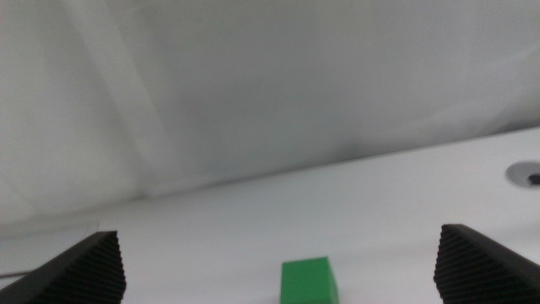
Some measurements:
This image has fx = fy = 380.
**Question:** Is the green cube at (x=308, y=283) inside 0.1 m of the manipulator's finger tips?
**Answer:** no

